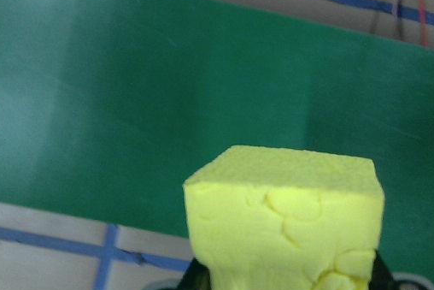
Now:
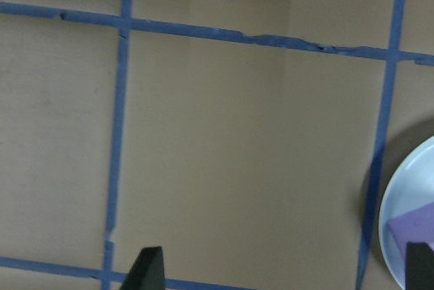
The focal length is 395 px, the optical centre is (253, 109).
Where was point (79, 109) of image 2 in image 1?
out of view
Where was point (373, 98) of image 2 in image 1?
out of view
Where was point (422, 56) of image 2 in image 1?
out of view
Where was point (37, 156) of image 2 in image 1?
out of view
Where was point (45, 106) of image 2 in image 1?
out of view
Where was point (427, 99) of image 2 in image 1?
out of view
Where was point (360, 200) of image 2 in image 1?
out of view
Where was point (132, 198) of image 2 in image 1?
out of view
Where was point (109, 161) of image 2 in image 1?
out of view
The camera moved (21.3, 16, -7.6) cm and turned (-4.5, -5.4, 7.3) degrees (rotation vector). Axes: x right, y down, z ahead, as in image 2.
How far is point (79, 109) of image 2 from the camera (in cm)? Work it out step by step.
Match in image 1: out of view, so can't triangulate
Depth by eye: about 40.7 cm
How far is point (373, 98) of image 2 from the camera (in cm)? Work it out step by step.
Match in image 1: out of view, so can't triangulate
Depth by eye: about 39.5 cm
